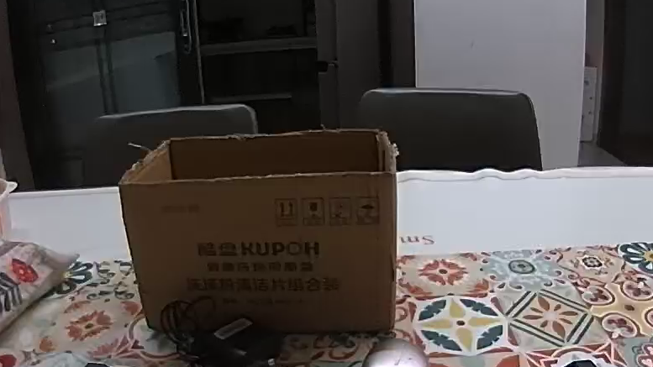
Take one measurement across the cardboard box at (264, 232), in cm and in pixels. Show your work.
True size ≈ 22.5 cm
Opposite edges: (128, 236), (395, 229)
Apparent size = √((395 − 128)² + (236 − 229)²) = 267 px
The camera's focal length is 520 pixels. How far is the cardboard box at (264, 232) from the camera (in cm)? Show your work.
Distance = focal length × true size ÷ apparent size = 520 × 22.5 ÷ 267 = 43.8 cm
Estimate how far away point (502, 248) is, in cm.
60.3
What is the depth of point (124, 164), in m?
0.940
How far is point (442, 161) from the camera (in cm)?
101.1
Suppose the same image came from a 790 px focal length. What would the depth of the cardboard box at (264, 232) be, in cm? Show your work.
Distance = focal length × true size ÷ apparent size = 790 × 22.5 ÷ 267 = 66.6 cm
